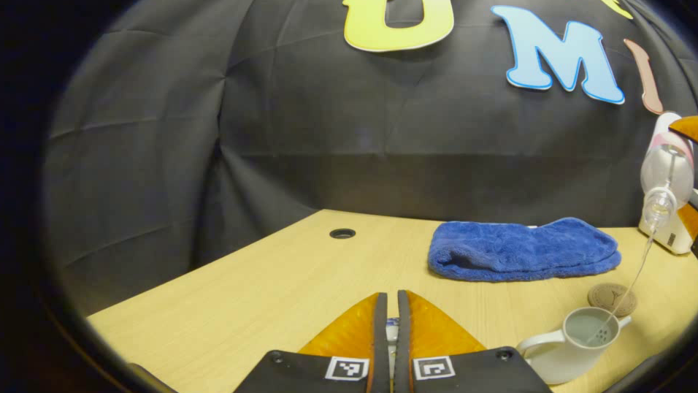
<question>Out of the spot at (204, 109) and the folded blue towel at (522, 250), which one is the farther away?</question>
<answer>The spot at (204, 109)</answer>
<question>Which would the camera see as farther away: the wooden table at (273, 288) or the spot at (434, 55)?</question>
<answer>The spot at (434, 55)</answer>
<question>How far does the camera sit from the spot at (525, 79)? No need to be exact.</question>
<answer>39cm</answer>
